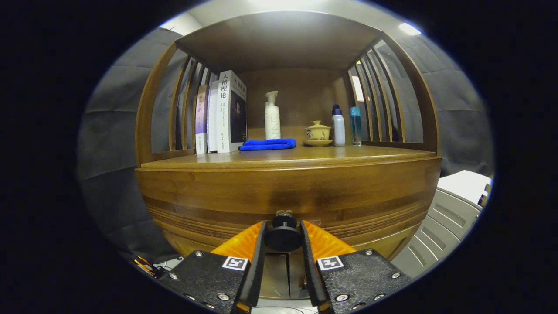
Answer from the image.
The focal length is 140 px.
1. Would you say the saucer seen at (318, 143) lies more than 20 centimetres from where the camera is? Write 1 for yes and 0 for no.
1
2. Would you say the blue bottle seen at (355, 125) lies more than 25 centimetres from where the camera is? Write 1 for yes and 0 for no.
1
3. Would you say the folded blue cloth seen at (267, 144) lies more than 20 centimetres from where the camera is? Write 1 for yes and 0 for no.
1
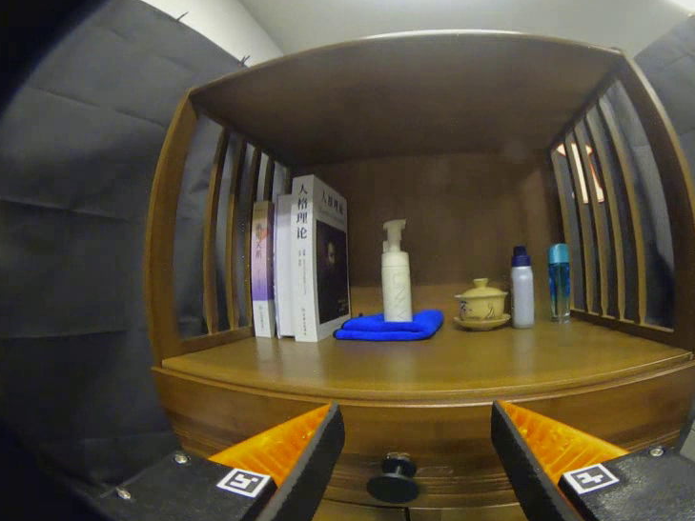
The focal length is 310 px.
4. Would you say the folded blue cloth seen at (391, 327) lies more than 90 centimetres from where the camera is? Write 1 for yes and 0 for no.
0
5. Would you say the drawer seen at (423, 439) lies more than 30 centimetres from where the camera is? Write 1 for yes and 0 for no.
0
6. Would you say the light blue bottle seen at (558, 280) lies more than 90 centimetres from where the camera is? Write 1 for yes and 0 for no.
0
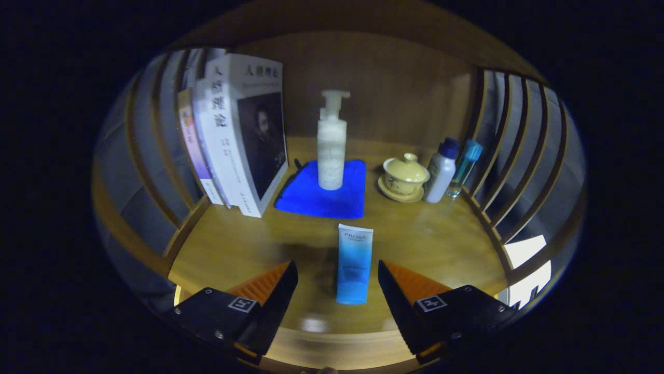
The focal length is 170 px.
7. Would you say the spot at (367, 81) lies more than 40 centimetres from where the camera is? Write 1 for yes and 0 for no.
0
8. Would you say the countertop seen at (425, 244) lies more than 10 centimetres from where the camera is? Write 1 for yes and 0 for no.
1
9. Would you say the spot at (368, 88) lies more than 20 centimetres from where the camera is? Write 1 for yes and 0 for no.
1
